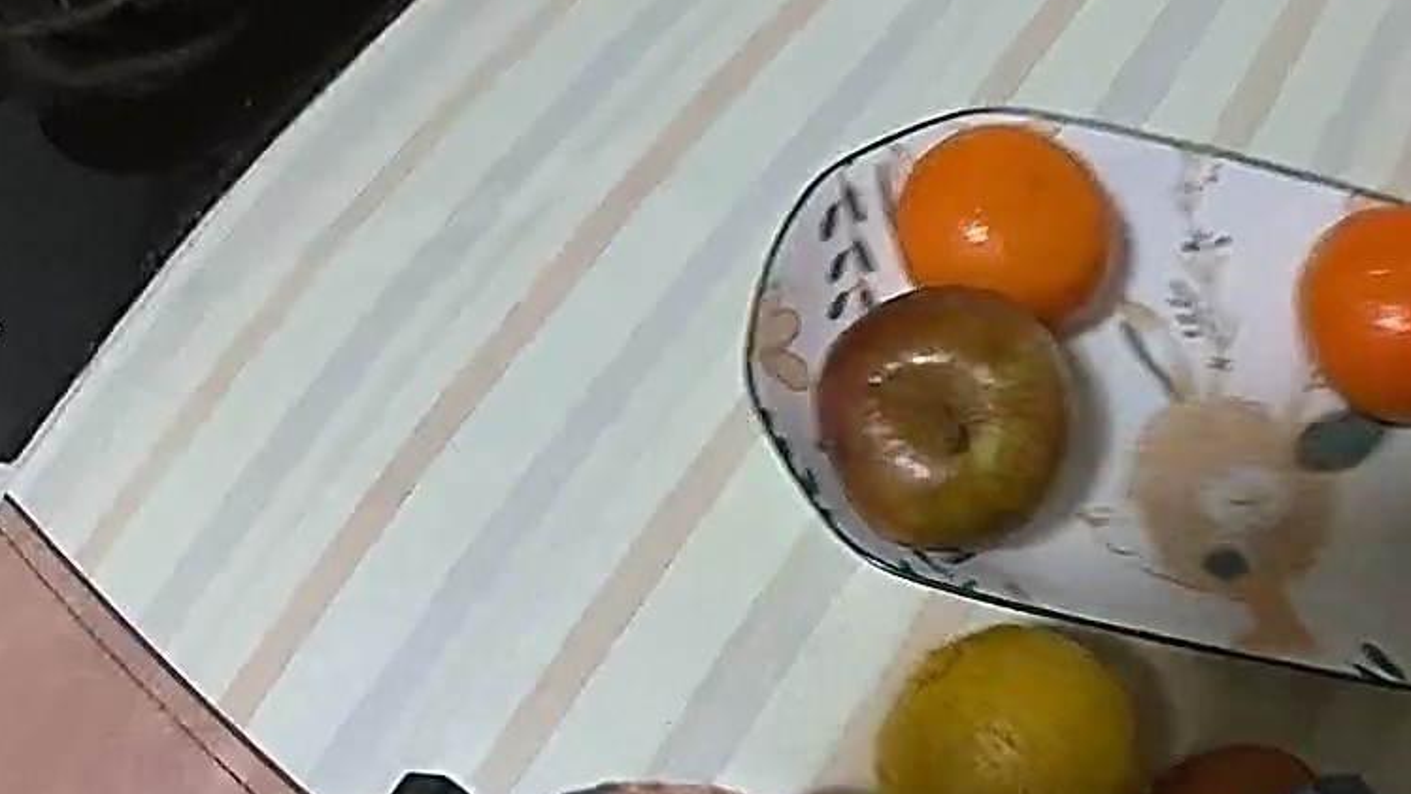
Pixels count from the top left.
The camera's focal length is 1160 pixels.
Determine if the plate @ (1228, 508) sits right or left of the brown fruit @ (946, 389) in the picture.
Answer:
right
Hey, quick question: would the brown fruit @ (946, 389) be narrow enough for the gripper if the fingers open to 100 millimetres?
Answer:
Yes
